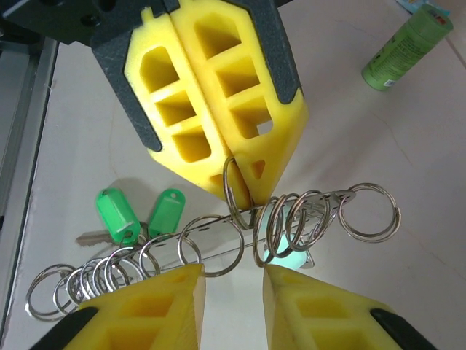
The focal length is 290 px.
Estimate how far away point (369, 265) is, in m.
0.28
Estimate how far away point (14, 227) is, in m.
0.20
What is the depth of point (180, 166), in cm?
9.1
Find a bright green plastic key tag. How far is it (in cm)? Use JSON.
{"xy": [164, 222], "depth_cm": 22.6}
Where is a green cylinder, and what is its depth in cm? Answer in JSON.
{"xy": [427, 25], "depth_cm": 34.4}
